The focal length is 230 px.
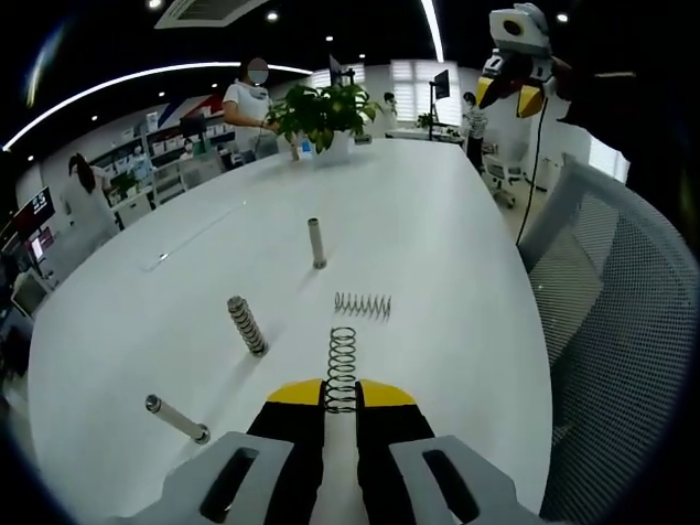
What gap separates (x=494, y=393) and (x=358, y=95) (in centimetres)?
83.4

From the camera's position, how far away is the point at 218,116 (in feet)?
13.703

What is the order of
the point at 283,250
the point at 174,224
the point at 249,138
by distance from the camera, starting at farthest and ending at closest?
the point at 249,138 > the point at 174,224 > the point at 283,250

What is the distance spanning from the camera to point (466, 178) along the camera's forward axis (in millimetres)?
610

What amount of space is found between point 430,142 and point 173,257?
5.731ft

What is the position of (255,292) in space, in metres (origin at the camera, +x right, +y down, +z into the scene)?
(-0.105, 0.033, 0.243)

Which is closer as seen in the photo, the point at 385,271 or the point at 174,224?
the point at 385,271

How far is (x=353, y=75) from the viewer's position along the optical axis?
1.641m

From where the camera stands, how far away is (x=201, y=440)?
104mm

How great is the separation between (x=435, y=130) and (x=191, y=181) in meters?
3.252

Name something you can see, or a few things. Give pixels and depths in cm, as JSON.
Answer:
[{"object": "spring", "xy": [247, 325], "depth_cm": 15.7}]

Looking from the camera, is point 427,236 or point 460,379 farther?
point 427,236

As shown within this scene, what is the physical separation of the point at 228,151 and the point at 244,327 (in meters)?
5.532

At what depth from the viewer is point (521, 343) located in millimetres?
158

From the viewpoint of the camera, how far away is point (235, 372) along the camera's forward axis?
0.525ft

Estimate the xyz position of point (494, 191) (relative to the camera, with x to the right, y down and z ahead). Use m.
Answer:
(1.958, -0.986, 2.624)

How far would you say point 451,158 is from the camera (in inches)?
35.83

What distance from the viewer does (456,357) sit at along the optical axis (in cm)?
16.0
